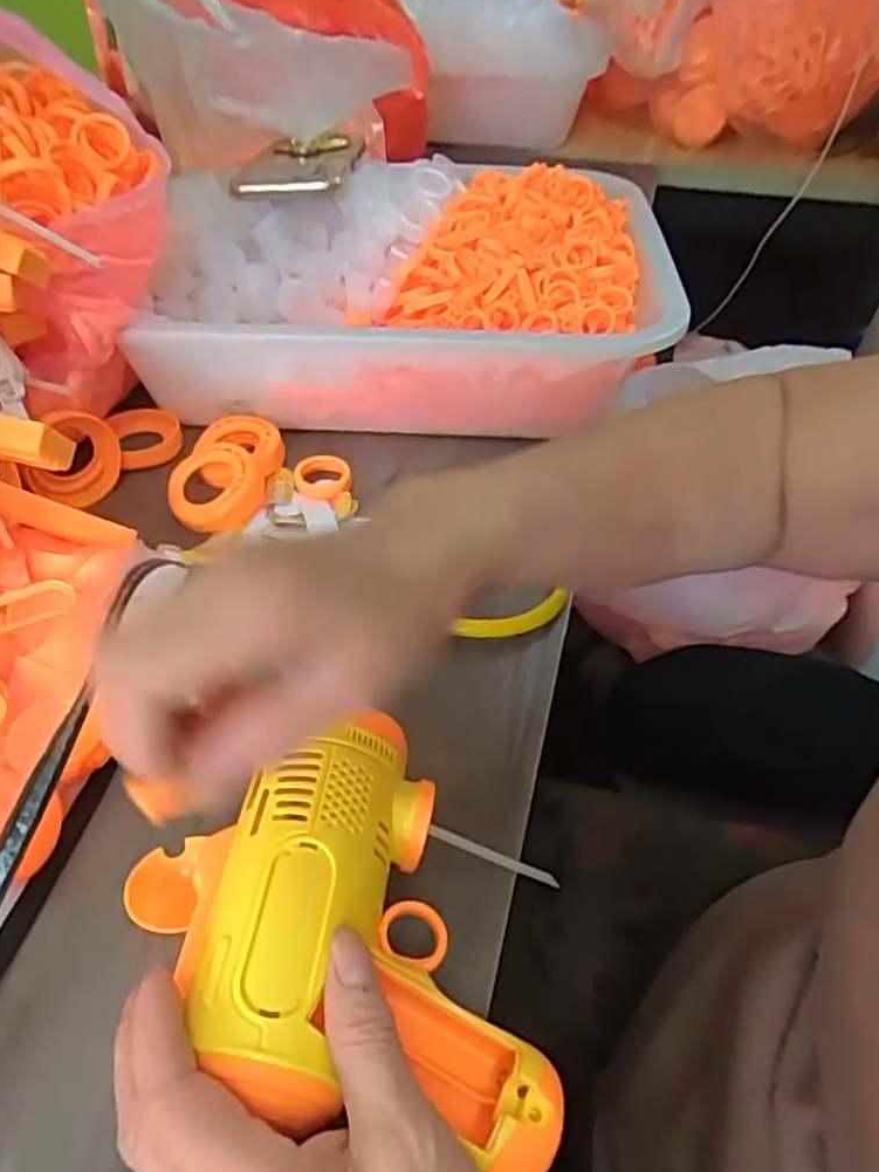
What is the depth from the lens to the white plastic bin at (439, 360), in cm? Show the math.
Edge pixels: (153, 400), (665, 239)
Actual size across the view ≈ 37.5 cm
Size in pixels = √((665 - 153)² + (400 - 239)²) = 537 px
Focal length ≈ 760 px
Depth = focal length · actual size / size in pixels = 760 · 37.5 / 537 = 53.1 cm
